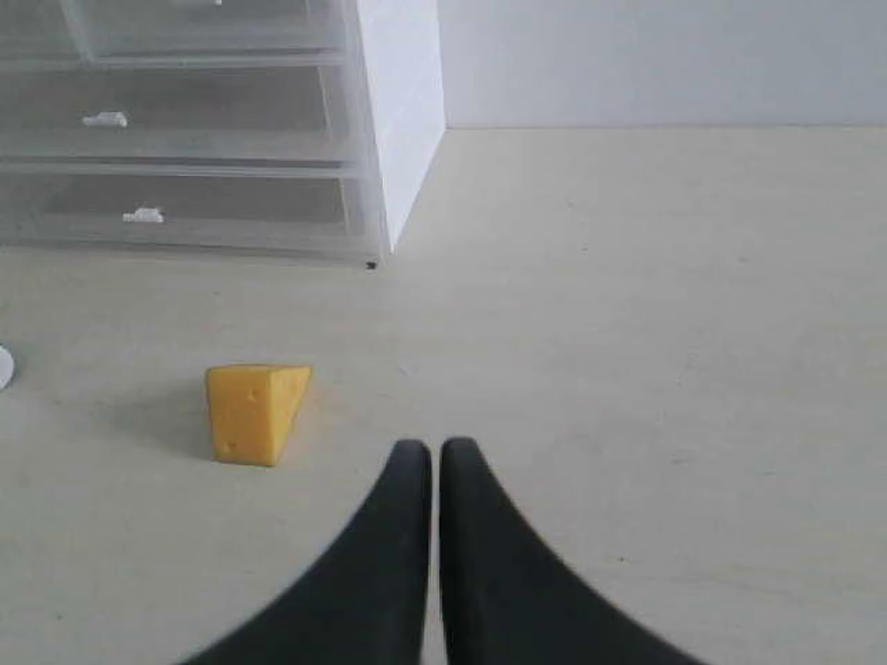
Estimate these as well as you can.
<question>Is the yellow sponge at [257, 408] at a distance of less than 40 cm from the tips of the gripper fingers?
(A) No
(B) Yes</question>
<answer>(B)</answer>
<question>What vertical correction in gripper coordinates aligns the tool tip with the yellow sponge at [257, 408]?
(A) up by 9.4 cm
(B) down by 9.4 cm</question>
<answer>(B)</answer>
